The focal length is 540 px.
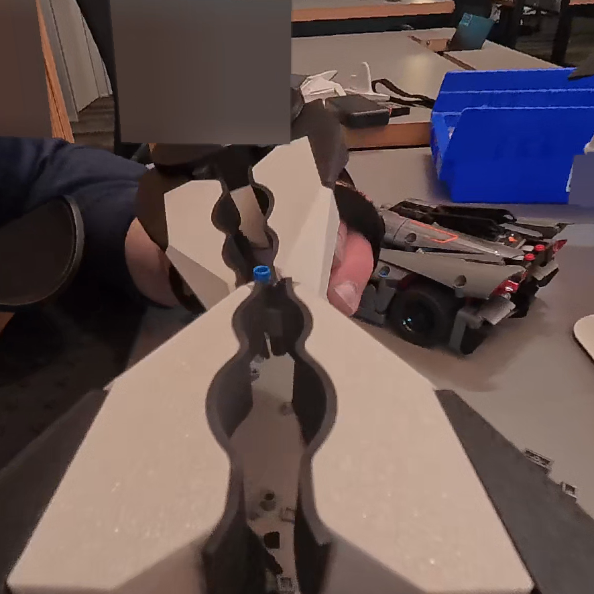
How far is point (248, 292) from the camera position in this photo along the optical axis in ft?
0.403

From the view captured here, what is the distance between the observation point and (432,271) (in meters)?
0.373

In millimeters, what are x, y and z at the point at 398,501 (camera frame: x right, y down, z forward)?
(14, 29, 73)

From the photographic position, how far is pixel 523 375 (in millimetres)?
364

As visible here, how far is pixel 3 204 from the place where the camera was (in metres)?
0.383

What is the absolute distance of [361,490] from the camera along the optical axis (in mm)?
75

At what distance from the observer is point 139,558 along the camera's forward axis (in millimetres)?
63

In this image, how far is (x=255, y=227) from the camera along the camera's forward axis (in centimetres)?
24.3

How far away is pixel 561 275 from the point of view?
1.564ft

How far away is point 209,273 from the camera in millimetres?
178
